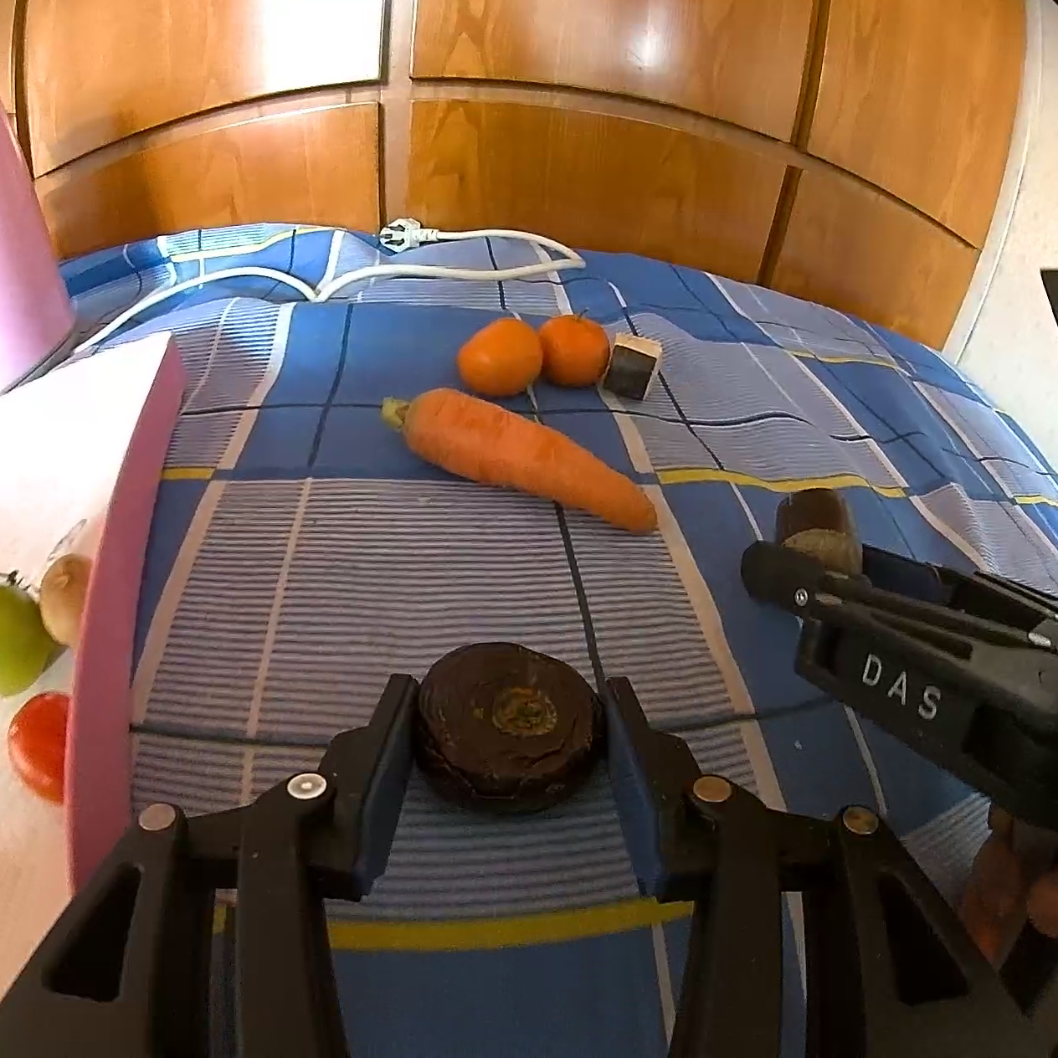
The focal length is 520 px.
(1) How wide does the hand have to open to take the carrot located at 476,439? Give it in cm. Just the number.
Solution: 2.4
